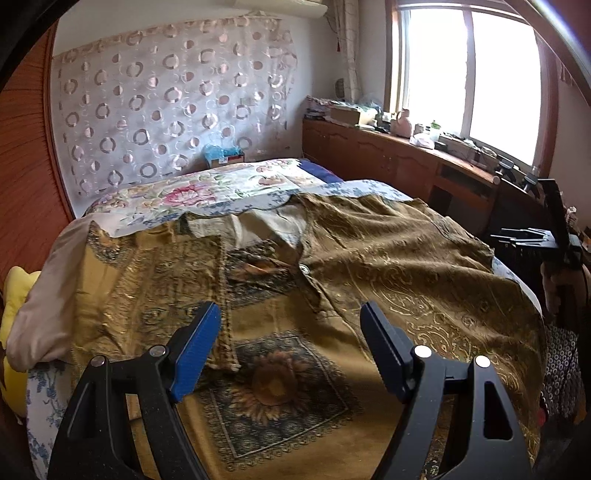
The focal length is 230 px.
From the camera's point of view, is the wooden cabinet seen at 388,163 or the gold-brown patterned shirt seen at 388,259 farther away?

The wooden cabinet

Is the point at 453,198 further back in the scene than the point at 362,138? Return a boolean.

False

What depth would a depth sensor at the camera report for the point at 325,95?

79.6 in

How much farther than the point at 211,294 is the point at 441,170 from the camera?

35.3 in

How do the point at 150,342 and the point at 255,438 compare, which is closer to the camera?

The point at 255,438

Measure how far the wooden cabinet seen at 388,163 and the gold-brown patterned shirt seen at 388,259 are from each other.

57.7 in

